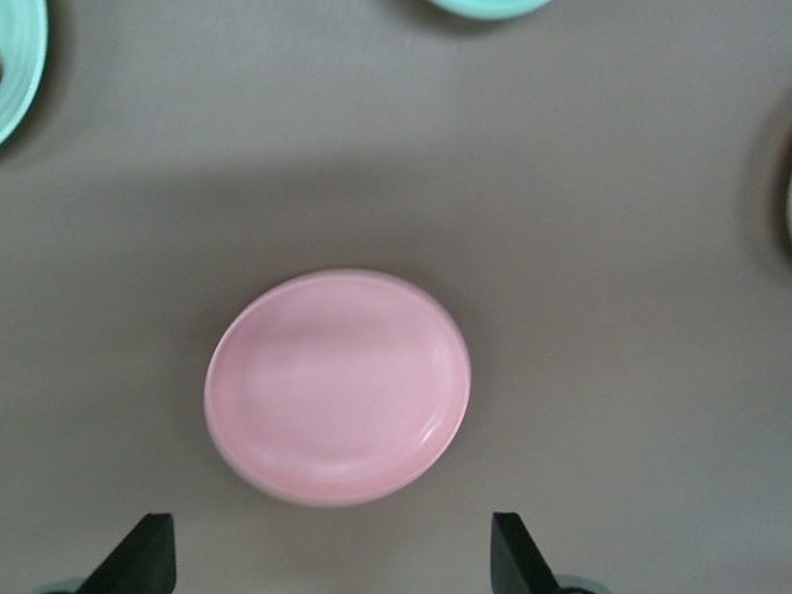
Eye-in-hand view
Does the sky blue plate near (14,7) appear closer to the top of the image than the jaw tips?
Yes
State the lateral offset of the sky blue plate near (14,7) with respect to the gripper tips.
Left: 18.4 centimetres
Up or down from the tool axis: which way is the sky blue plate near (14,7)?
Up
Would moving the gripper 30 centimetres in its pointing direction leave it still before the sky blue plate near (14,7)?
No
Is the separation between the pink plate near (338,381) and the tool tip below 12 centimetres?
No
